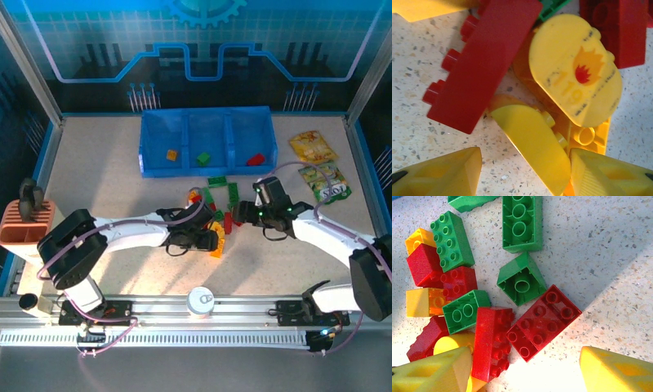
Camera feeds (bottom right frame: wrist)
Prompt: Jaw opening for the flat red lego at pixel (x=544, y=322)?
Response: around 3.1 centimetres

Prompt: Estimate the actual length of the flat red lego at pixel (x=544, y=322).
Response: around 6.2 centimetres

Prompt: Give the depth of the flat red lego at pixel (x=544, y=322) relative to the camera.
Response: around 12.9 centimetres

